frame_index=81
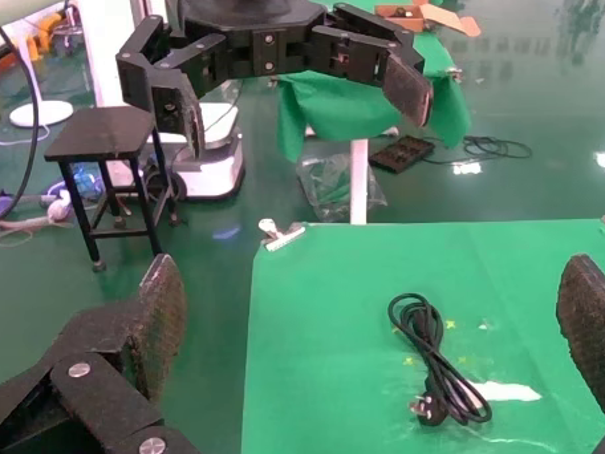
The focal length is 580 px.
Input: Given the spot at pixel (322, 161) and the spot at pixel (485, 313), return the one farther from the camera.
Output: the spot at pixel (322, 161)
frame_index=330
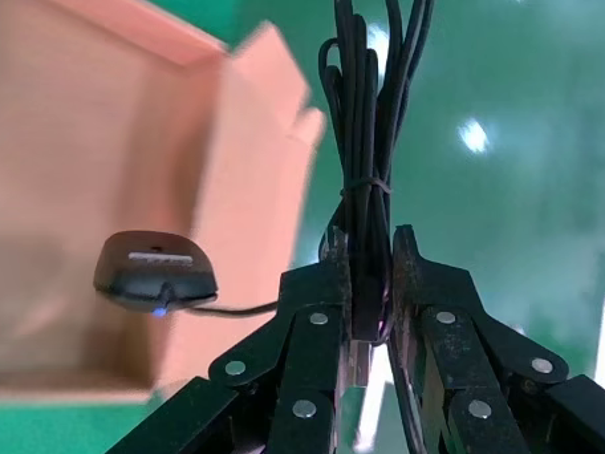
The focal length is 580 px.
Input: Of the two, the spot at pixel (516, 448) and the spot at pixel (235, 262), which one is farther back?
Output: the spot at pixel (235, 262)
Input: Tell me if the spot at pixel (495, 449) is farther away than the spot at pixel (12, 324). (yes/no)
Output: no
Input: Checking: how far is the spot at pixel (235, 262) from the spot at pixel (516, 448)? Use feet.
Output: roughly 1.2 ft
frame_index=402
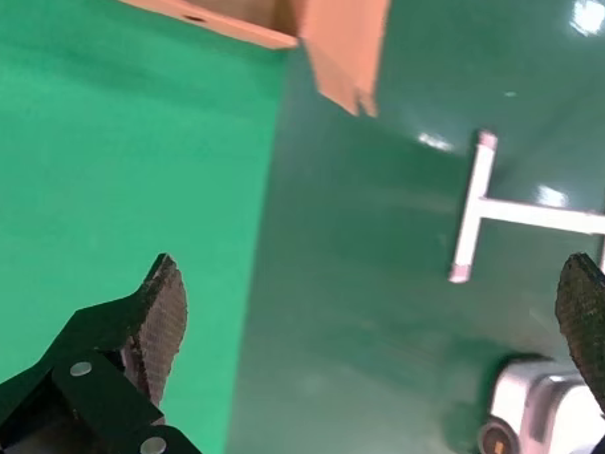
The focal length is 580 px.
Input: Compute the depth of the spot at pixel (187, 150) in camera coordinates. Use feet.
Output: roughly 1.8 ft
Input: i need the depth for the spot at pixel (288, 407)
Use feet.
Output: roughly 2.4 ft
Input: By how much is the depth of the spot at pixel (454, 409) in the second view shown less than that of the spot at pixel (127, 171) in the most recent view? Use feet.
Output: 1.4 ft
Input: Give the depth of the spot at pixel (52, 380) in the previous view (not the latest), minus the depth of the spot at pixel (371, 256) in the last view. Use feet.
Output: -1.5 ft
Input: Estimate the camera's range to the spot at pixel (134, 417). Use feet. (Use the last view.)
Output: roughly 0.3 ft
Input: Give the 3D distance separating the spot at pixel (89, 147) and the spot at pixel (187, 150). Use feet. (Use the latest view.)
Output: roughly 0.3 ft
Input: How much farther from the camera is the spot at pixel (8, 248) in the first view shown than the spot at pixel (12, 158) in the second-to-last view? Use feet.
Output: 5.1 ft
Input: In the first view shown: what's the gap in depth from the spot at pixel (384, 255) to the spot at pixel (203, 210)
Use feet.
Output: roughly 4.0 ft
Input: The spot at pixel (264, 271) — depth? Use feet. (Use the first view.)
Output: roughly 2.6 ft
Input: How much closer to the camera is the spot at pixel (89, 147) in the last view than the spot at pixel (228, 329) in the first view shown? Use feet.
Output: 3.4 ft
